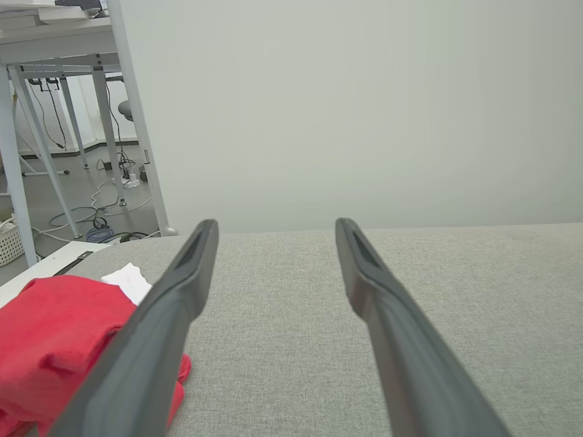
Between pixel [563, 169] and pixel [33, 408], which is nearer the lens?
1. pixel [563, 169]
2. pixel [33, 408]
2. pixel [33, 408]
What's the camera-distance offset of pixel [521, 141] beyond pixel [435, 369]?
1. 13.9 in
2. 23.2 in
2. 23.2 in
Depth estimate for pixel [273, 309], please.
1. 28.9 in
2. 19.2 in
3. 12.8 in
4. 8.5 in
3. 12.8 in
